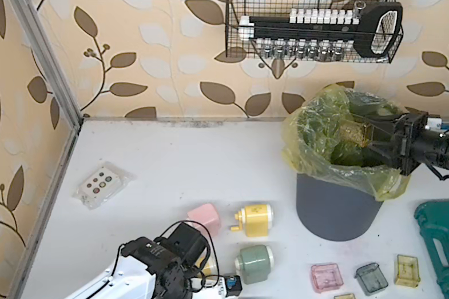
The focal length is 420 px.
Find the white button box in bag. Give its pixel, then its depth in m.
(104, 180), 1.051 m
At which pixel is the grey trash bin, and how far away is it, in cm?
(329, 212), 100.9 cm
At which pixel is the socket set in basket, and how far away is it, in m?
(374, 30), 0.850 m
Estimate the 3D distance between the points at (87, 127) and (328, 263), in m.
0.783
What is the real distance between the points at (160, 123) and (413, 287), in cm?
78.9
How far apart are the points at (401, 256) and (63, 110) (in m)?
0.978
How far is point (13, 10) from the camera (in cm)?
96.2
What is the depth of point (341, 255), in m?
0.960
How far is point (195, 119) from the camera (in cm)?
124.4
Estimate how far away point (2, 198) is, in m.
0.930
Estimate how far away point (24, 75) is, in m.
1.033
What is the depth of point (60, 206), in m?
1.066
